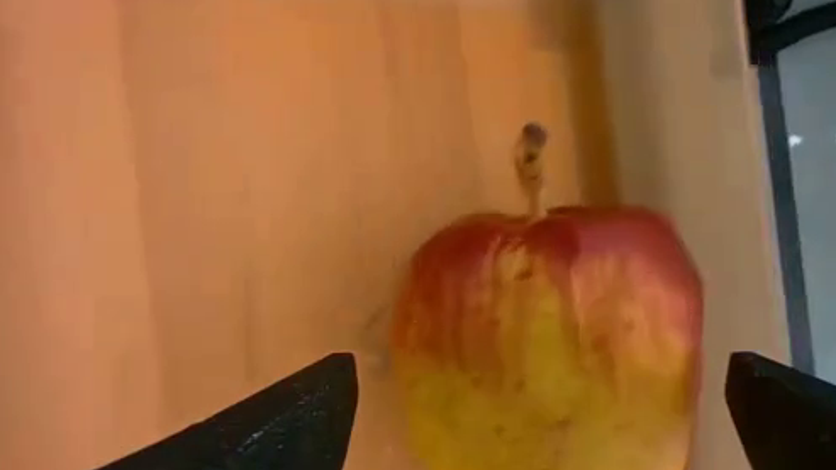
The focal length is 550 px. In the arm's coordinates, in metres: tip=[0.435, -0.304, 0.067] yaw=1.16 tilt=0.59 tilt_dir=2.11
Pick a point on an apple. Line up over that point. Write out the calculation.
Apple: pixel (551, 386)
Spot straight below the gripper: (548, 371)
Gap right in the image ≈ -0.001 m
Gap up in the image ≈ -0.002 m
Image right, in the arm's axes = (cos(yaw), sin(yaw)) = (cos(1.16), sin(1.16)) = (0.399, 0.917)
Image up, in the arm's axes = (-sin(yaw), cos(yaw)) = (-0.917, 0.399)
Move = gap right × image right + gap up × image up = -0.001 × (0.399, 0.917) + (-0.002) × (-0.917, 0.399) = (0.001, -0.002) m
New position = tip + move = (0.435, -0.304) + (0.001, -0.002) = (0.436, -0.306) m
Distance to move = √(0.001² + (-0.002)²) = 0.002 m
Lined up already (within 0.02 m)? 0.002 < 0.02, so yes
